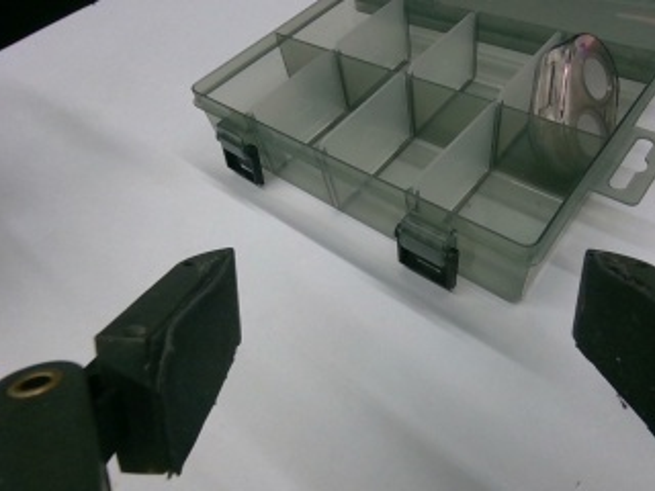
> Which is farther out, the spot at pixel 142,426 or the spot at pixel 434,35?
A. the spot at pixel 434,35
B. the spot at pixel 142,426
A
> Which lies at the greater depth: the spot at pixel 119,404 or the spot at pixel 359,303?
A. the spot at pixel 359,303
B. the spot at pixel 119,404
A
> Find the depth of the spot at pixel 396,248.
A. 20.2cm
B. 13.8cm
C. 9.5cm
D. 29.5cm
A
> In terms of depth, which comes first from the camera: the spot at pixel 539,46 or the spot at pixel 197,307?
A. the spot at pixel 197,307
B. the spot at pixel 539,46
A
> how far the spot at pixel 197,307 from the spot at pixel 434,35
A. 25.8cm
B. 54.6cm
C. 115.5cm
A
